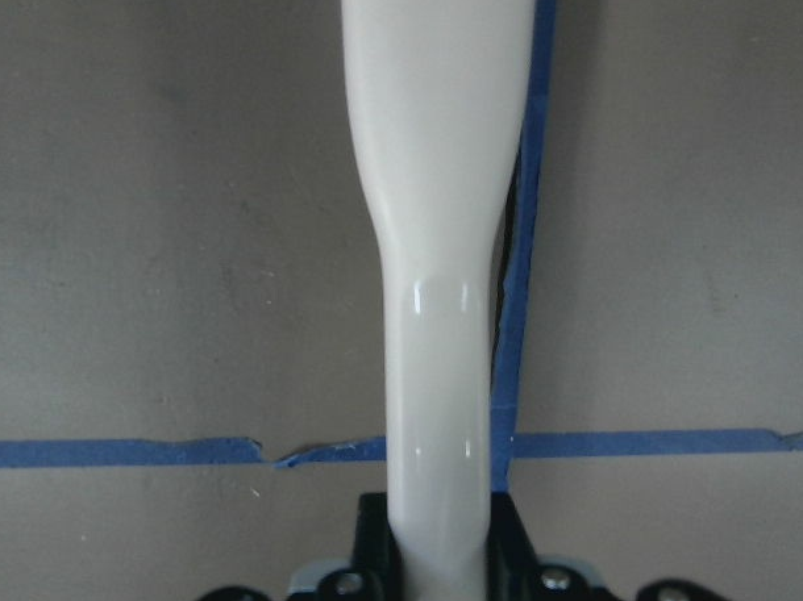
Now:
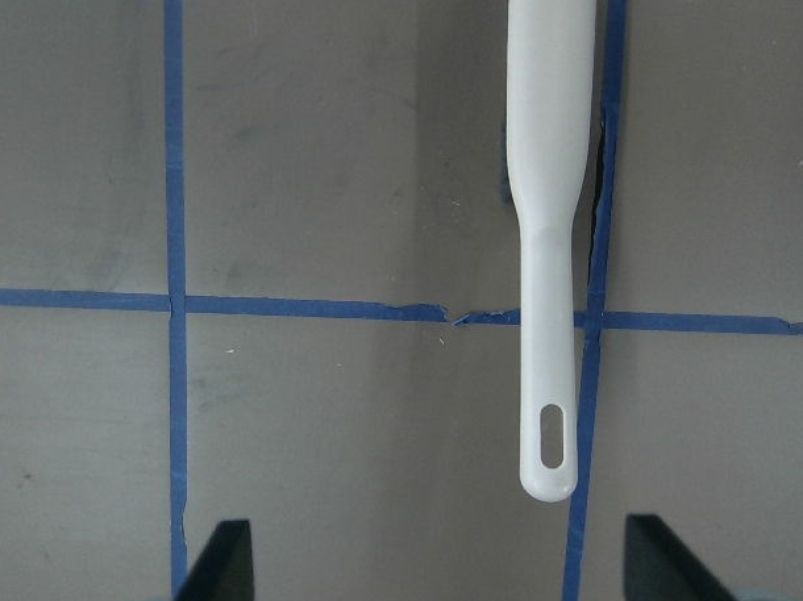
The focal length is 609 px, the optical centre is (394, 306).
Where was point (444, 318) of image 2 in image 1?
[258, 458]
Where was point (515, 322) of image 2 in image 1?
[376, 455]
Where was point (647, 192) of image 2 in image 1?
[586, 250]
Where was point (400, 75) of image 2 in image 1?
[142, 35]
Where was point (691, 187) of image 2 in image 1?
[657, 240]
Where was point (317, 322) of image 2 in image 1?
[37, 476]
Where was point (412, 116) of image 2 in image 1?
[172, 115]
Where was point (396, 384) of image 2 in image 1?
[187, 560]
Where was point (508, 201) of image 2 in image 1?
[358, 268]
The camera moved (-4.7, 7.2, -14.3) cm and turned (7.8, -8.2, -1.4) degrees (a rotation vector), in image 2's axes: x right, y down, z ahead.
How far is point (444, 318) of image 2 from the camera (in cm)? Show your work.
Same point in image 1: (258, 458)
Lens distortion: small
Without the rotation = (258, 458) rotated by (-7.8, 8.2, 1.4) degrees = (339, 543)
Shift in y = 543 - 318 = 225 px
Pixels from centre = 543 - 306 = 237 px
Depth = (focal length * move down - pixels from centre * move ahead) / shift = (609 * 7.2 - 237 * (-14.3)) / 225 = (4384.8 - (-3389.1)) / 225 = 7773.9 / 225 = 34.6 cm
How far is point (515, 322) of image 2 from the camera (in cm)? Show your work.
Same point in image 1: (376, 455)
Lens distortion: small
Without the rotation = (376, 455) rotated by (-7.8, 8.2, 1.4) degrees = (460, 548)
Shift in y = 548 - 322 = 226 px
Pixels from centre = 548 - 306 = 242 px
Depth = (focal length * move down - pixels from centre * move ahead) / shift = (609 * 7.2 - 242 * (-14.3)) / 226 = (4384.8 - (-3460.6)) / 226 = 7845.4 / 226 = 34.7 cm
